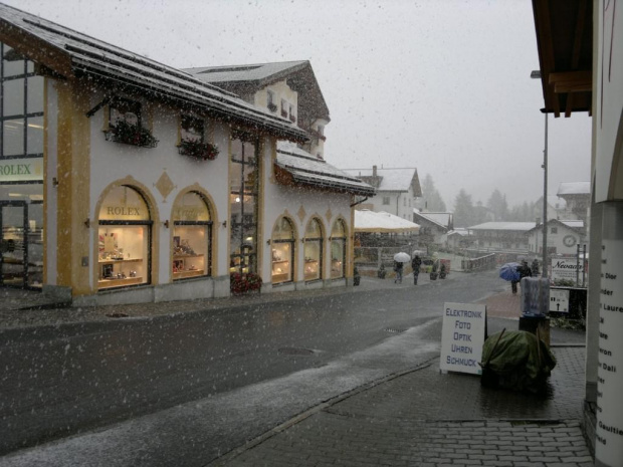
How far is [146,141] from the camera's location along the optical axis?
17359 mm

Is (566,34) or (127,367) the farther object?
(127,367)

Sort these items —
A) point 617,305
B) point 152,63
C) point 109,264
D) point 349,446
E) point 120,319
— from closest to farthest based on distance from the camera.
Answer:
point 617,305 → point 349,446 → point 120,319 → point 109,264 → point 152,63

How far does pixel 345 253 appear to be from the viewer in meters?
31.8

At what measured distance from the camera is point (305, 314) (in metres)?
17.9

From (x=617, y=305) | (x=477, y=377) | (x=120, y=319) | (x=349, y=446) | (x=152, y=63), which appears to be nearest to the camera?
(x=617, y=305)

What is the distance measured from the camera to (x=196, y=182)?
65.8ft

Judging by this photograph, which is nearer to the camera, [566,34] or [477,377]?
[566,34]

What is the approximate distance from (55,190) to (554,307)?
48.3ft

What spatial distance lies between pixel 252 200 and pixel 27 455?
60.4 ft

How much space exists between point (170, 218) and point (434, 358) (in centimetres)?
1094

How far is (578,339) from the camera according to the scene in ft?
46.7

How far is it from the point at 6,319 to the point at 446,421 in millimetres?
10782

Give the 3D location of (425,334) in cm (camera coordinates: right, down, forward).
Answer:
(297, 264, 1460)

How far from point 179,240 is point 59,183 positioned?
495 centimetres

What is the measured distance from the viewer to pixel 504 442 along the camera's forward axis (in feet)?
20.3

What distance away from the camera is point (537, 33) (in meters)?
7.04

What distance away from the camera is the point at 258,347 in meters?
12.0

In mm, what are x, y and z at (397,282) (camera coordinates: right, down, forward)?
(5263, 3016, 34375)

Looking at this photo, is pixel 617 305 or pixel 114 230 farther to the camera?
pixel 114 230

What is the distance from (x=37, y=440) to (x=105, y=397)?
5.59 ft

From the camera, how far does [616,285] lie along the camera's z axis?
2873 millimetres

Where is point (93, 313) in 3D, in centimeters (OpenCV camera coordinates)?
(-576, 213, 1484)
